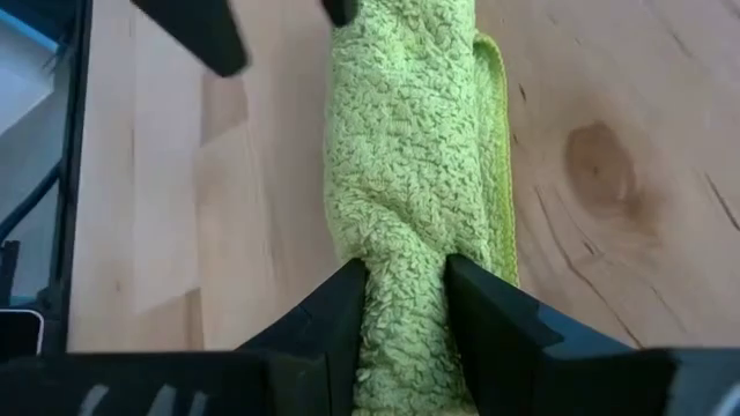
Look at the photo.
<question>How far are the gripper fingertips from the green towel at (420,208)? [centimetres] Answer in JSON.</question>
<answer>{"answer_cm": 2.0}</answer>
